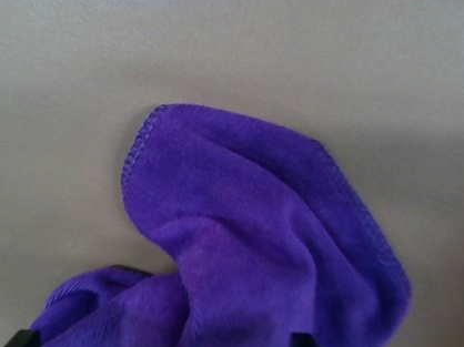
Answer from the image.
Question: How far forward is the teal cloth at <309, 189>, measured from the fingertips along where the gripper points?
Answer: I can't find the teal cloth in this picture.

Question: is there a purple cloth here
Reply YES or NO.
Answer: YES

